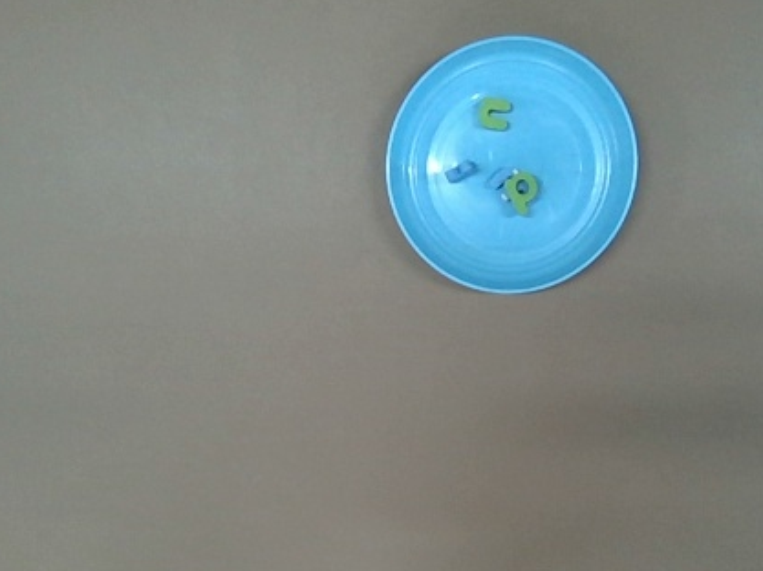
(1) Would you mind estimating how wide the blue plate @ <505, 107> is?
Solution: 199 millimetres
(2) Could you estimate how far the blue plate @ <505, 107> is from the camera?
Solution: 571 millimetres
